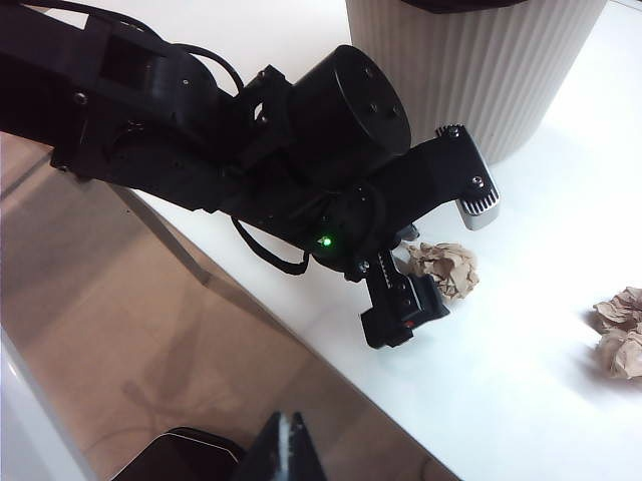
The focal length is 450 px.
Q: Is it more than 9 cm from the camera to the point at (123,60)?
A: yep
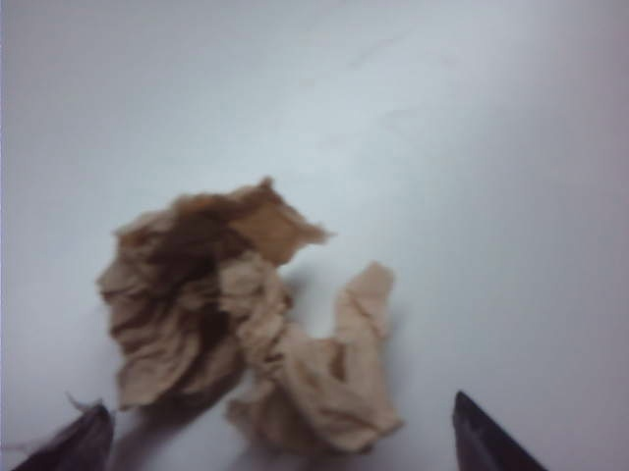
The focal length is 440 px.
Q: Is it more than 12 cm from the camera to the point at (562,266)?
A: yep
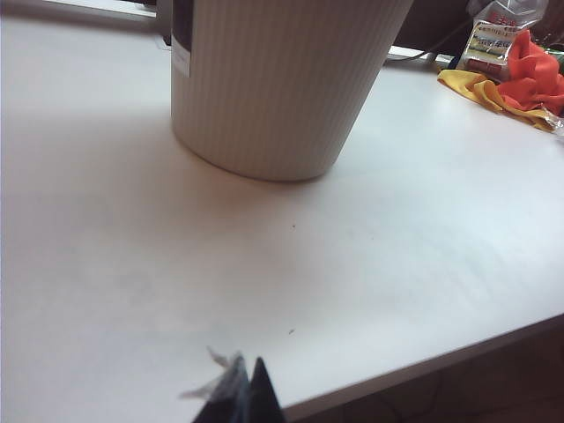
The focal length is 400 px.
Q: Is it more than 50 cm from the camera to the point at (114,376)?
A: nope
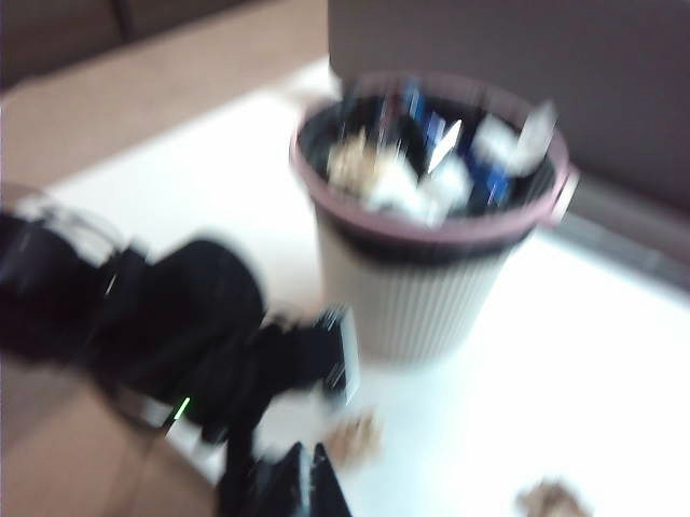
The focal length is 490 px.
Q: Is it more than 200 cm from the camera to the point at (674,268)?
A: nope
